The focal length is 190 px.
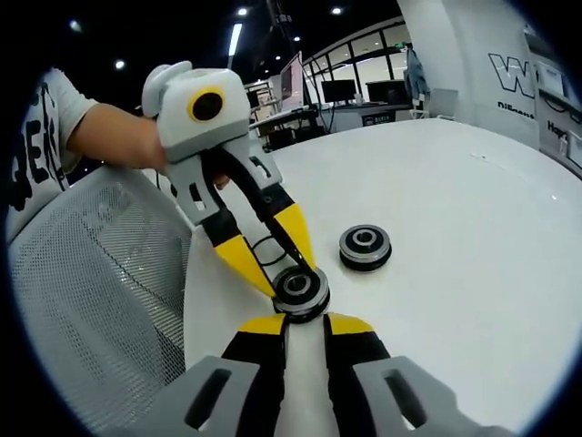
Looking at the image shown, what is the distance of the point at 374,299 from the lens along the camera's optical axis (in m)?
0.12

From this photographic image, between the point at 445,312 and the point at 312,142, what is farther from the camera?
the point at 312,142

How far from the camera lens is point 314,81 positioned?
375.4cm

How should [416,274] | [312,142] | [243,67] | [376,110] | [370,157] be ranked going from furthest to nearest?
[243,67]
[376,110]
[312,142]
[370,157]
[416,274]

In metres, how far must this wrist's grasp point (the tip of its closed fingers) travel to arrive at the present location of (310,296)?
0.02

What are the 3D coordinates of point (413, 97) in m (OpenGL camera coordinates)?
(1.312, 1.451, -1.585)

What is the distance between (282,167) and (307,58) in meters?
4.86

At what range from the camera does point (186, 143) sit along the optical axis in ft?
0.38

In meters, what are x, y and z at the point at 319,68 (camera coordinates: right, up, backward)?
(0.462, 3.563, -3.370)

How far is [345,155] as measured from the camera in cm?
40.0

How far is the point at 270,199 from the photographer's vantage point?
13.6cm

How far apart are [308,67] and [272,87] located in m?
1.10

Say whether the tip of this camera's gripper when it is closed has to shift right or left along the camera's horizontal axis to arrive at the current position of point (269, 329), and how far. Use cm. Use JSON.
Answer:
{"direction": "left", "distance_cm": 1.9}

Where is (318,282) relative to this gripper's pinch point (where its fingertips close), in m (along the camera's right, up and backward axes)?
(0.009, 0.022, 0.000)

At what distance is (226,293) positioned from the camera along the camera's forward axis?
158 millimetres

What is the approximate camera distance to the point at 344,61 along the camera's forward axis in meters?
2.92

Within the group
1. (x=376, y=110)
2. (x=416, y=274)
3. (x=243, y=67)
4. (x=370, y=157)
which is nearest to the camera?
(x=416, y=274)

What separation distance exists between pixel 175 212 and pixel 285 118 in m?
0.57

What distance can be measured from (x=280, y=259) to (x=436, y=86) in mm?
2553

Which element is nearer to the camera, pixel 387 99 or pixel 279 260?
pixel 279 260

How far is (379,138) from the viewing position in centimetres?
47.7

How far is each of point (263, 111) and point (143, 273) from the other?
4.71 metres

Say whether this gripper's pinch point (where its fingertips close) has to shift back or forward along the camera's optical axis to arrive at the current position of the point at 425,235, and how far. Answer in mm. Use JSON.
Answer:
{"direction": "forward", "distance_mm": 31}

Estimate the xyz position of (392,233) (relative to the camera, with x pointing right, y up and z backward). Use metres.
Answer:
(0.090, -0.009, -0.171)

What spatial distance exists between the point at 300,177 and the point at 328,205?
12.5 centimetres

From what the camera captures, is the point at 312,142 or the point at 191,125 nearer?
the point at 191,125

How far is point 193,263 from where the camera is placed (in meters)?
0.21
